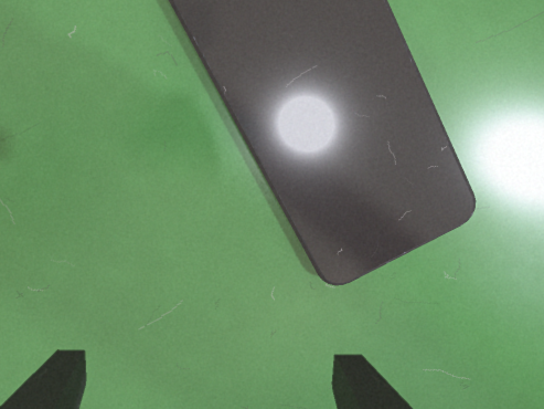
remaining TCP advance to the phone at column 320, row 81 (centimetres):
10
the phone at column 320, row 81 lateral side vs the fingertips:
right
